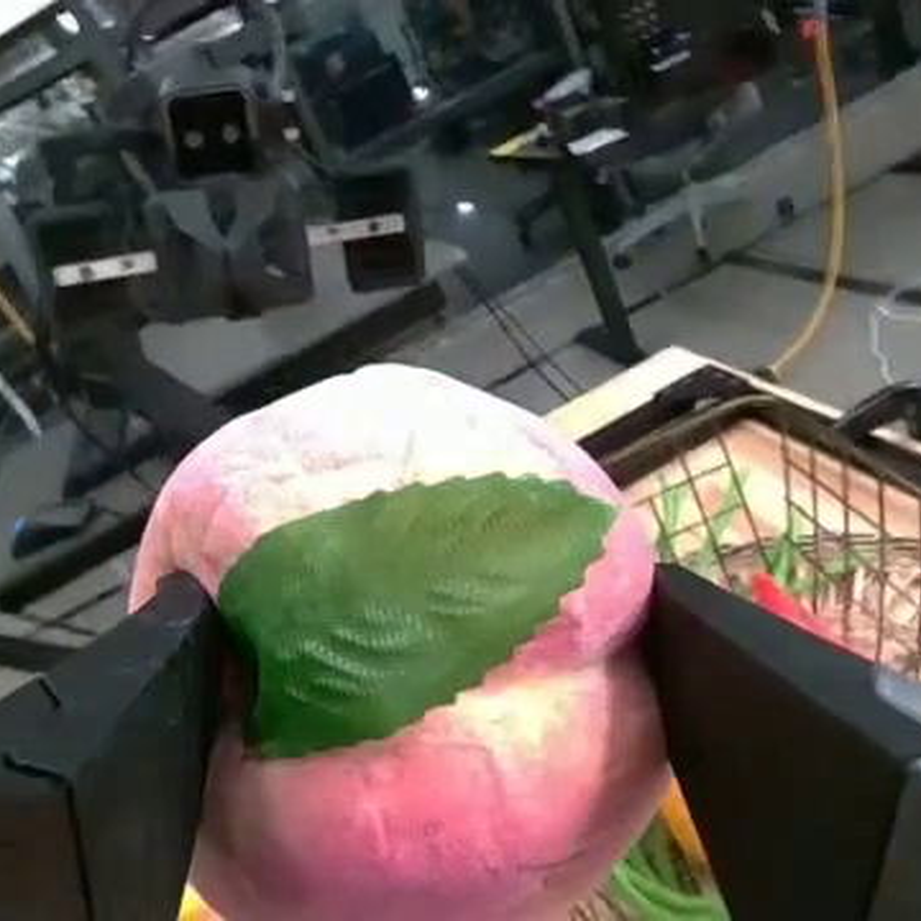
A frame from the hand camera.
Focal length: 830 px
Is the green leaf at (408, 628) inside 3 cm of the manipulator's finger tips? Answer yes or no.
Yes

